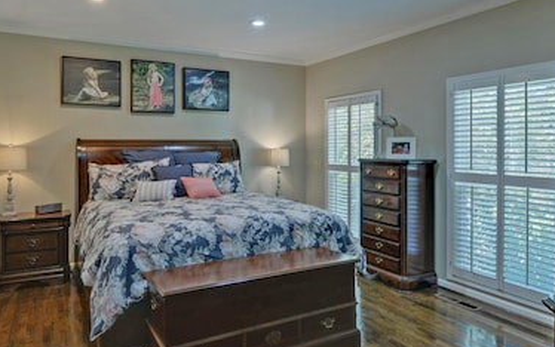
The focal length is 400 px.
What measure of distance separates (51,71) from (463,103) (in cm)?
431

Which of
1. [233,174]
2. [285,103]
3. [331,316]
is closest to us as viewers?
[331,316]

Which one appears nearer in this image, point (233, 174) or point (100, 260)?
point (100, 260)

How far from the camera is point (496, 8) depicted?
3.73 metres

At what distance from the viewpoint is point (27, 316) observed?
3.18 metres

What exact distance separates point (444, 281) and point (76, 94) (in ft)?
14.5

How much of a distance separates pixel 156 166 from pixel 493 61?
3.45 metres

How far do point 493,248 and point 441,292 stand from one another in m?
0.67

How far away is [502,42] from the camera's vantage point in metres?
3.70

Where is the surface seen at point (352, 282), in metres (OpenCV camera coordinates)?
(0.49, 0.74, 2.80)

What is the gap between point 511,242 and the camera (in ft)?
12.1

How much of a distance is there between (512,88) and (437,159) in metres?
0.94

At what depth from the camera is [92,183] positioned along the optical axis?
4.17 meters

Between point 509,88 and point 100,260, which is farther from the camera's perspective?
point 509,88

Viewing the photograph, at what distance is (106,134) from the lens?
453 centimetres

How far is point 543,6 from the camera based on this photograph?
3436mm

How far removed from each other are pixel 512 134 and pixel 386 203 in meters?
1.27

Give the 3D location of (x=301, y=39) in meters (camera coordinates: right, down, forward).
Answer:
(0.26, -1.62, 4.81)

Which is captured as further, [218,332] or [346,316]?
[346,316]

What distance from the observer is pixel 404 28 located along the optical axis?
14.6 feet

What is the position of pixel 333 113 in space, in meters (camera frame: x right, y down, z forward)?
(0.73, -0.83, 5.58)

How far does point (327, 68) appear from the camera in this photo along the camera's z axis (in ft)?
18.7

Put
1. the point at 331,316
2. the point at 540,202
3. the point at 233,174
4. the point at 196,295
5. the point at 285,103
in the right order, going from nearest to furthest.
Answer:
the point at 196,295 → the point at 331,316 → the point at 540,202 → the point at 233,174 → the point at 285,103
